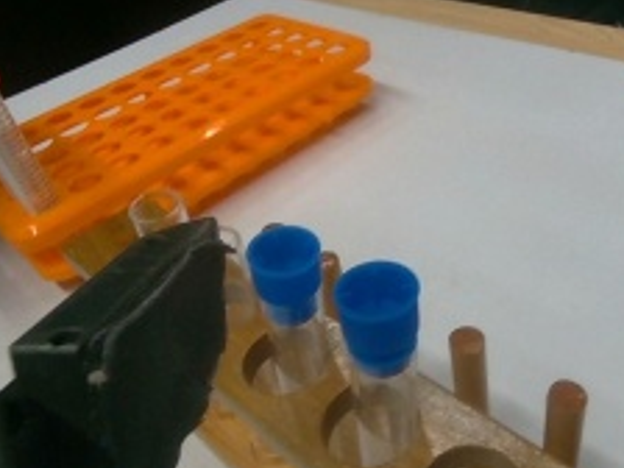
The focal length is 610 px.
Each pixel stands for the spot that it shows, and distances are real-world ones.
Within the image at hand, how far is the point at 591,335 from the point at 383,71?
290mm

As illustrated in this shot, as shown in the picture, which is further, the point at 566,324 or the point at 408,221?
the point at 408,221

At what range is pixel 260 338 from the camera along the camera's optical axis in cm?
16.7

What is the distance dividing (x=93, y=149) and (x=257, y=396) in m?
0.254

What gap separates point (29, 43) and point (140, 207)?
105.3 centimetres

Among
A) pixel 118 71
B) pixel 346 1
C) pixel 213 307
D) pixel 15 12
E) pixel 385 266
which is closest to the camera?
pixel 213 307

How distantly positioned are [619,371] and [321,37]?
29.9cm

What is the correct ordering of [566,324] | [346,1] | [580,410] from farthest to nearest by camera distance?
1. [346,1]
2. [566,324]
3. [580,410]

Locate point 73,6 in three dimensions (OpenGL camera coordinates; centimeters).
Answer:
(-41.6, 40.4, -113.4)

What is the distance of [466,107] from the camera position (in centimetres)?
40.0

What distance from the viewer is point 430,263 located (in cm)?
29.5

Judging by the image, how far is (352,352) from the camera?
118 millimetres

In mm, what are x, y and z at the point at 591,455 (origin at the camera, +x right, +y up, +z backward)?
(99, -79, -203)

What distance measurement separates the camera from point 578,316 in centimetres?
24.9

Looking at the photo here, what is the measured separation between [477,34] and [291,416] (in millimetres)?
422

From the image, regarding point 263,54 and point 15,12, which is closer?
point 263,54

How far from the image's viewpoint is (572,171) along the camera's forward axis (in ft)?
1.060

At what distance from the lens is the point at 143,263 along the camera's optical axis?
0.081 metres

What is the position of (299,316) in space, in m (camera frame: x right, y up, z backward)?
(-0.002, -0.019, -0.140)

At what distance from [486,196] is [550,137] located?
69 mm

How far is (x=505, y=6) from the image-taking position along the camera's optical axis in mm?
1539

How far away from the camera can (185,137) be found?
35.1 centimetres
